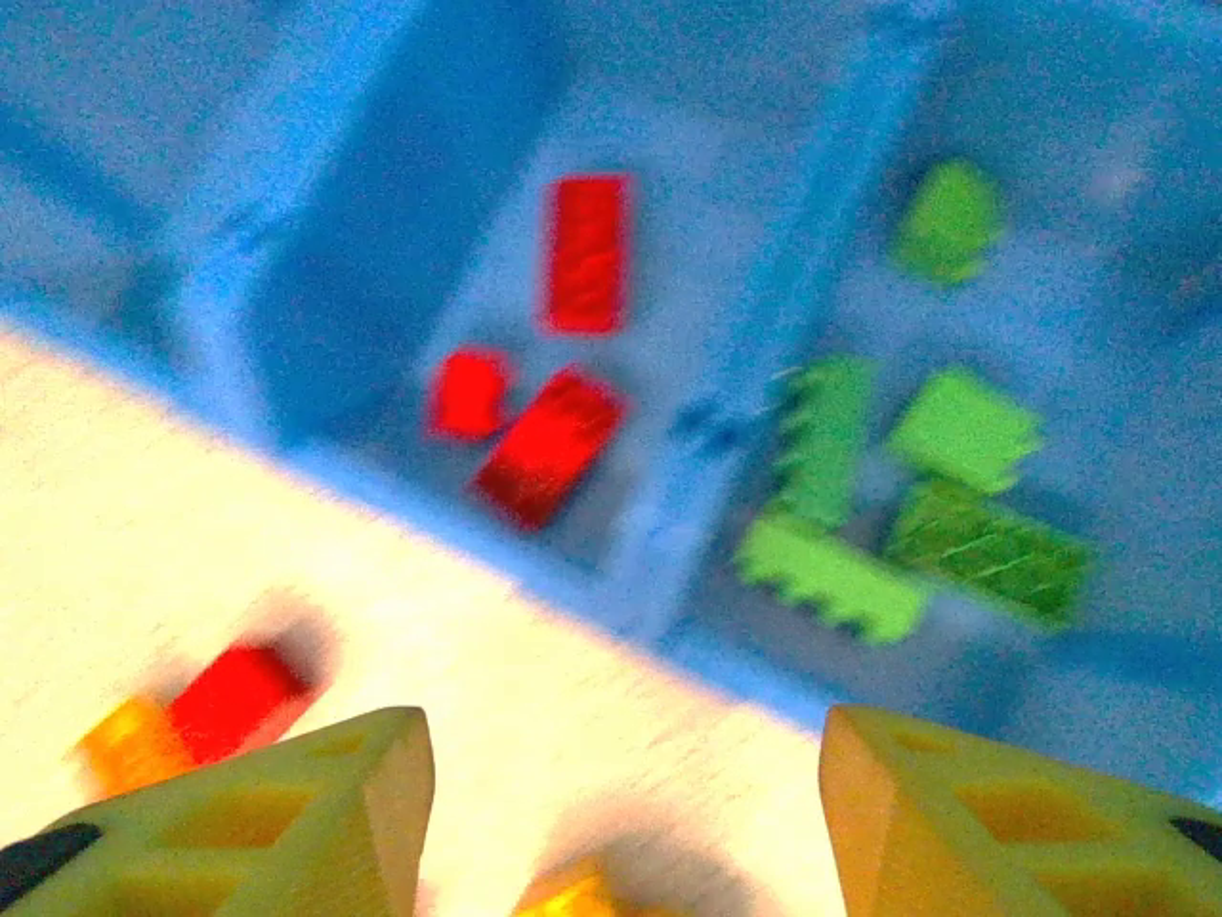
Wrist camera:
> If the green brick seen at column 957, row 535 were slid straight up to the top edge of the photo, would it still be in the left half?
no
> If you covered the right half of this photo with your hand, would most of the green brick seen at column 957, row 535 still be visible?
no
> Which image half, right or left, should the arm drop a lid in so it is on the other side from the green lego seen at column 961, row 430?
left
